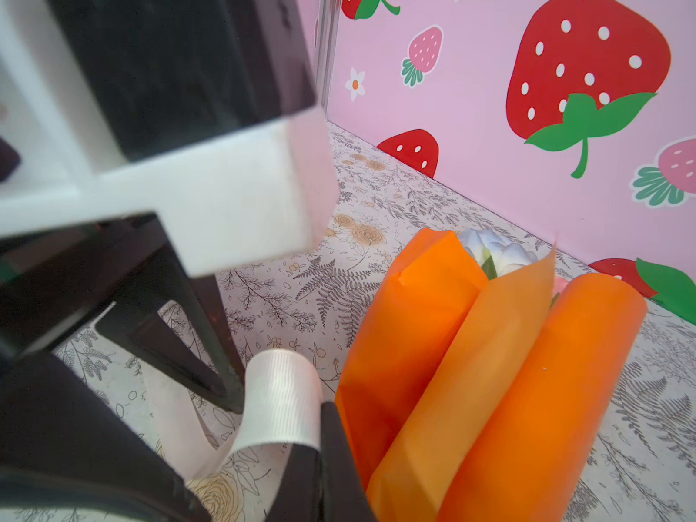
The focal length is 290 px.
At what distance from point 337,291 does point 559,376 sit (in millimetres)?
196

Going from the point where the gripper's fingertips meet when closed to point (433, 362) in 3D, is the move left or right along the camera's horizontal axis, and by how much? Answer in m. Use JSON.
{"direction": "right", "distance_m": 0.071}

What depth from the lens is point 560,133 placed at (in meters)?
0.460

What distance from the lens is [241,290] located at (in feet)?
0.979

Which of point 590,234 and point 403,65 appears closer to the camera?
point 590,234

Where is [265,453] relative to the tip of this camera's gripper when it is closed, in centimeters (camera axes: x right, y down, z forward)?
(-4.8, 7.8, 10.8)

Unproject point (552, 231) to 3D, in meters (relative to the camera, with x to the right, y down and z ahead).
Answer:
(0.327, -0.046, 0.507)

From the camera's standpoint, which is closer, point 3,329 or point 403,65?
point 3,329

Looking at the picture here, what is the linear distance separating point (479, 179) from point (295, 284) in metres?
0.415

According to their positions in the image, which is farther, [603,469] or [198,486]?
[603,469]

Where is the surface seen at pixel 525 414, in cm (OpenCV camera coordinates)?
(9.9, 8.1, 17.7)

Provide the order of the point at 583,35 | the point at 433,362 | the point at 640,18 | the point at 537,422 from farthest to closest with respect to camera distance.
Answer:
1. the point at 583,35
2. the point at 640,18
3. the point at 433,362
4. the point at 537,422

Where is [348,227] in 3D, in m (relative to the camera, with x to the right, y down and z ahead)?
(-0.001, -0.045, 0.415)

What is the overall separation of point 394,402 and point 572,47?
501mm

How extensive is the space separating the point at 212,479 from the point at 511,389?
7.76 inches

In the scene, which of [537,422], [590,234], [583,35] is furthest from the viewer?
[590,234]

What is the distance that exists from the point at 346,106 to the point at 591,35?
45.1 cm

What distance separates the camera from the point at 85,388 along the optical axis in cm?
6.6

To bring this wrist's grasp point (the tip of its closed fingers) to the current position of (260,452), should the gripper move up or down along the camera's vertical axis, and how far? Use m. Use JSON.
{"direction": "down", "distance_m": 0.077}

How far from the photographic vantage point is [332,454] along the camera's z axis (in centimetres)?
7.2

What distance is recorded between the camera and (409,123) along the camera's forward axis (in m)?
0.617

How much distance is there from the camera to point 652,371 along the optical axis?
33.4 cm

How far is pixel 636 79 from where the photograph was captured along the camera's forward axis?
15.48 inches

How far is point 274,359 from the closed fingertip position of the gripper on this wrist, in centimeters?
2.4

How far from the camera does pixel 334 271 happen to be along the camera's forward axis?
0.346 metres

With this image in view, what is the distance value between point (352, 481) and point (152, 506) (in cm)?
6.2

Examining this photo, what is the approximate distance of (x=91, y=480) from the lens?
0.064m
